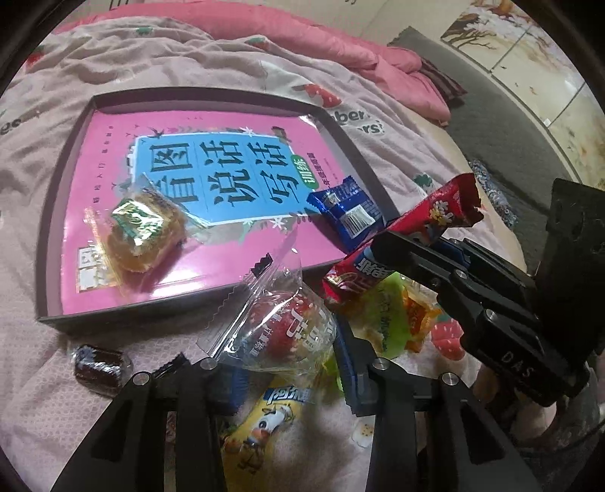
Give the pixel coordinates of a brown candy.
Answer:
(98, 365)

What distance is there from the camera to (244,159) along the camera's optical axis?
20.4 cm

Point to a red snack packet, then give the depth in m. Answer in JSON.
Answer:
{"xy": [434, 215], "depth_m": 0.099}

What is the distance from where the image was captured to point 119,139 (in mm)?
148

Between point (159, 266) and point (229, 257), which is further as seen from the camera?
point (229, 257)

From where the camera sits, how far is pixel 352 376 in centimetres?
7.4

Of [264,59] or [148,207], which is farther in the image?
[264,59]

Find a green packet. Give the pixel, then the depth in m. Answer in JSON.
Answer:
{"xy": [382, 314], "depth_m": 0.156}

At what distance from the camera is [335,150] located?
0.896 feet

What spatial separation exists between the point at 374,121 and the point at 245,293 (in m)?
0.382

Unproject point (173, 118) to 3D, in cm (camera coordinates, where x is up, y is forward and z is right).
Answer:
(14.9, 18.9, -13.2)

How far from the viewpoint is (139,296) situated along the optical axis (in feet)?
0.376

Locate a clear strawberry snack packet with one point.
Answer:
(287, 325)

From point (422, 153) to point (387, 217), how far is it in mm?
314

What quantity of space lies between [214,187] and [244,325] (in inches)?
5.31

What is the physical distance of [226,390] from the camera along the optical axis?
0.224 feet

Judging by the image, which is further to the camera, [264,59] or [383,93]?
[383,93]

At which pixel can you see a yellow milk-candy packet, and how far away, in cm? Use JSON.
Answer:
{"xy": [264, 423], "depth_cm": 9.0}

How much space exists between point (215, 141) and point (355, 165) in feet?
0.535

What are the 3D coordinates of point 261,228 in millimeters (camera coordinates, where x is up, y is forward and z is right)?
(24, 177, -28)

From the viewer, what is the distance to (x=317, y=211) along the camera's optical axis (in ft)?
0.700

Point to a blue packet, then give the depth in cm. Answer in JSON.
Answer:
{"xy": [349, 215], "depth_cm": 19.2}

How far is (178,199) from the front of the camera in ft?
0.511
